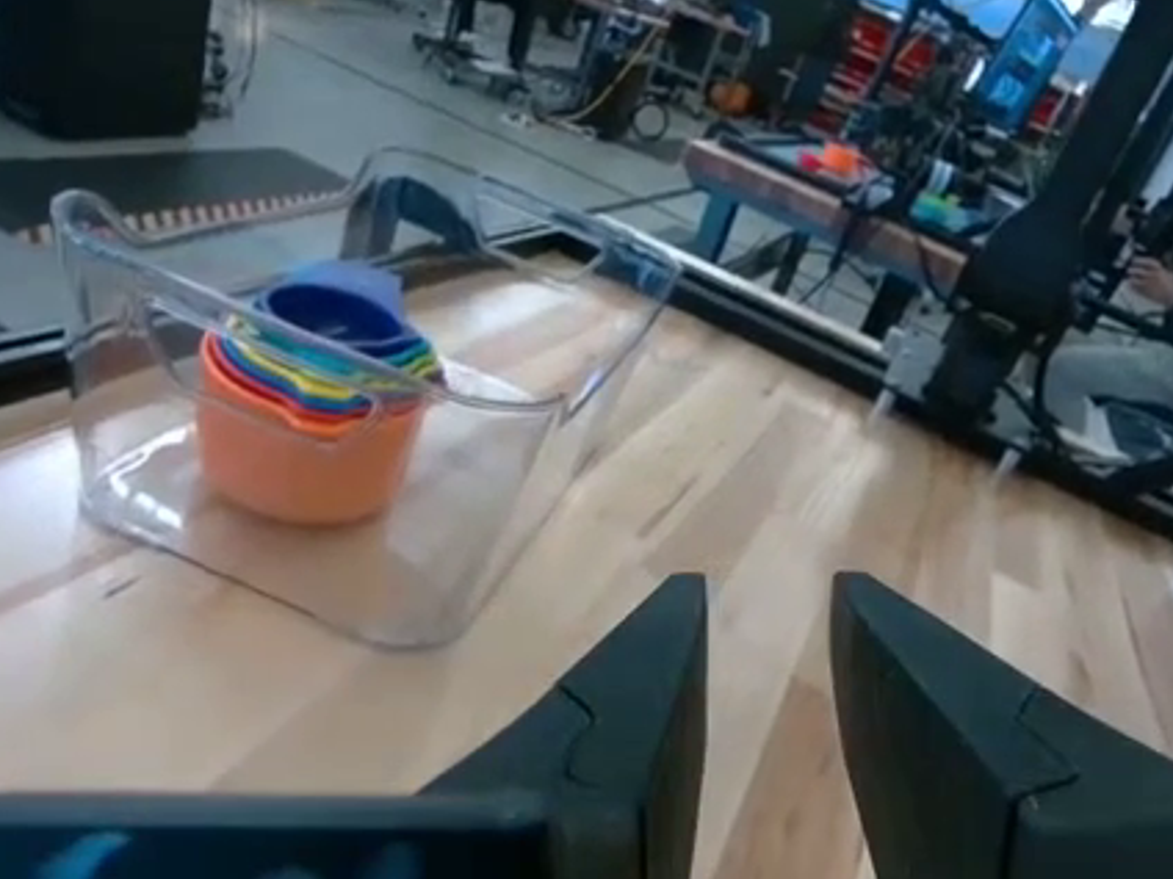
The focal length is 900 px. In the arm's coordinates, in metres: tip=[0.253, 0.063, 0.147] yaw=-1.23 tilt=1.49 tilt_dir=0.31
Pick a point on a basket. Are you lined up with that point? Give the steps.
Basket: at (430, 551)
Spot straight below the gripper: below the picture
Offset right in the picture ~ -0.067 m
Offset up in the picture ~ 0.199 m
Picture right, in the arm's axes = (cos(yaw), sin(yaw)) = (cos(-1.23), sin(-1.23)) = (0.334, -0.942)
Picture up, in the arm's axes = (-sin(yaw), cos(yaw)) = (0.942, 0.334)
Move = offset right * picture right + offset up * picture up = -0.067 * (0.334, -0.942) + 0.199 * (0.942, 0.334) = (0.165, 0.130) m
New position = tip + move = (0.253, 0.063) + (0.165, 0.130) = (0.418, 0.193) m
Distance to move = sqrt(0.165**2 + 0.130**2) = 0.210 m
Lined up (within 0.02 m)? 0.210 >= 0.02, so no
